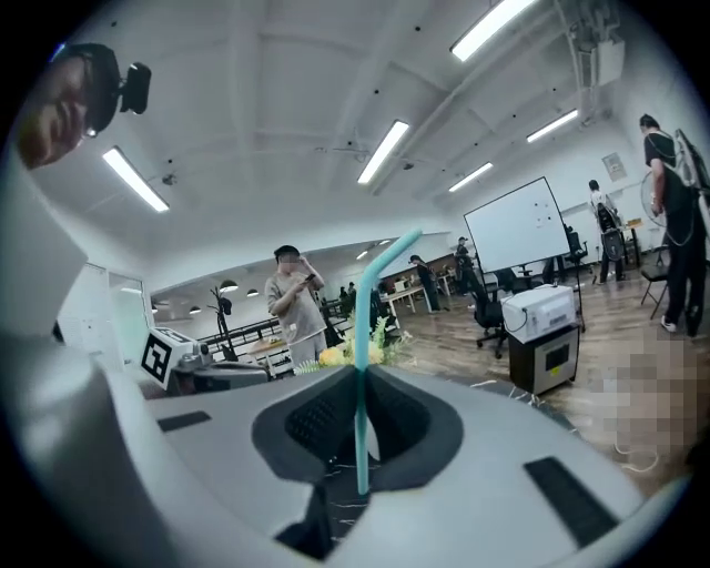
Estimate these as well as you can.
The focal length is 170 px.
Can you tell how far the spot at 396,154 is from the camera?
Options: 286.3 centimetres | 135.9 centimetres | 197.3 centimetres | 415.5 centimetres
286.3 centimetres

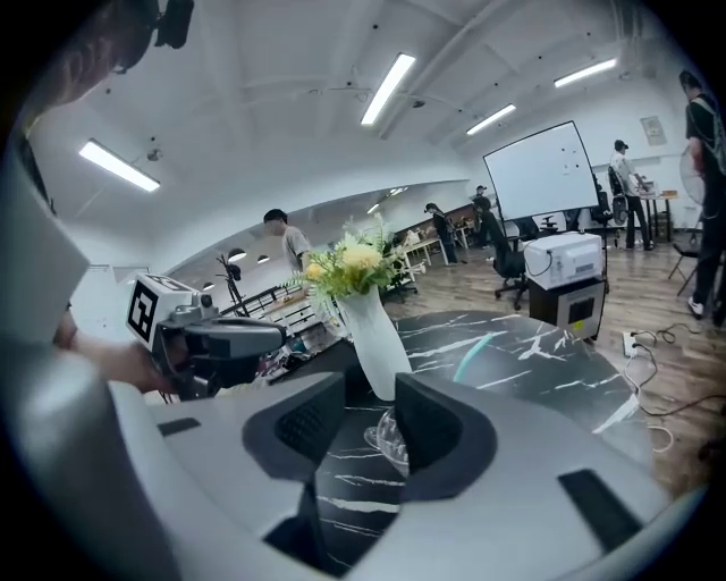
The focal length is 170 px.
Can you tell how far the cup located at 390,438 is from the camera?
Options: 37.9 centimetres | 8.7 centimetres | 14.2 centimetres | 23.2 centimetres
23.2 centimetres

